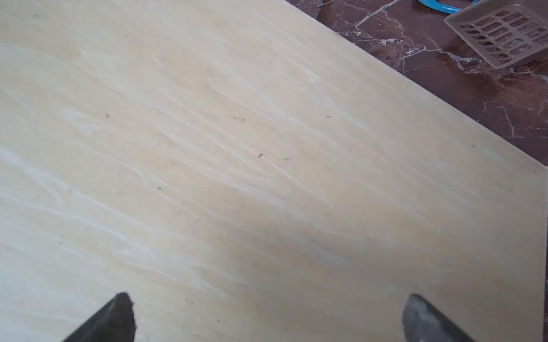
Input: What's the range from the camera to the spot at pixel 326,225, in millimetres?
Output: 181 millimetres
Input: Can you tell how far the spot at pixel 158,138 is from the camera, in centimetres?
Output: 14.9 centimetres
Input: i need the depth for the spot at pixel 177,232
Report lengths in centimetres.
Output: 15.5 centimetres
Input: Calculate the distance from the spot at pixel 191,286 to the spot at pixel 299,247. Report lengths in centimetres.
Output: 6.7 centimetres
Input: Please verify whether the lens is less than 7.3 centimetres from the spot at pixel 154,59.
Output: No
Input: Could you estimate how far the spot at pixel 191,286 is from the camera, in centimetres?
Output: 15.3 centimetres
